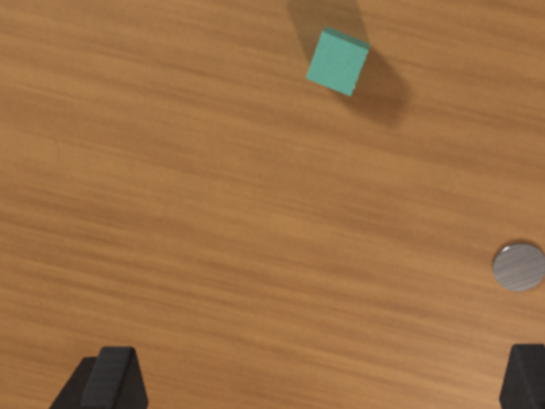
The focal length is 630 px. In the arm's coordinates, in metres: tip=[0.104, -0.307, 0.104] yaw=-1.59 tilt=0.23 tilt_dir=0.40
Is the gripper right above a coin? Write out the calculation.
Coin: at (520, 266)
Where the gripper would land: (363, 122)
Error right in the picture ≈ 0.077 m
Error up in the picture ≈ -0.068 m
Picture right, in the arm's axes = (cos(yaw), sin(yaw)) = (cos(-1.59), sin(-1.59)) = (-0.019, -1.000)
Picture up, in the arm's axes = (-sin(yaw), cos(yaw)) = (1.000, -0.019)
Move = error right × picture right + error up × picture up = 0.077 × (-0.019, -1.000) + (-0.068) × (1.000, -0.019) = (-0.069, -0.076) m
New position = tip + move = (0.104, -0.307) + (-0.069, -0.076) = (0.035, -0.383) m
Distance to move = √((-0.069)² + (-0.076)²) = 0.103 m
Lined up (within 0.02 m)? 0.103 ≥ 0.02, so no
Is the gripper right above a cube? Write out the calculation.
Cube: at (337, 61)
Where the gripper would land: (363, 122)
Error right in the picture ≈ -0.011 m
Error up in the picture ≈ 0.029 m
Picture right, in the arm's axes = (cos(yaw), sin(yaw)) = (cos(-1.59), sin(-1.59)) = (-0.019, -1.000)
Picture up, in the arm's axes = (-sin(yaw), cos(yaw)) = (1.000, -0.019)
Move = error right × picture right + error up × picture up = -0.011 × (-0.019, -1.000) + 0.029 × (1.000, -0.019) = (0.029, 0.010) m
New position = tip + move = (0.104, -0.307) + (0.029, 0.010) = (0.133, -0.297) m
Distance to move = √(0.029² + 0.010²) = 0.031 m
Lined up (within 0.02 m)? 0.031 ≥ 0.02, so no
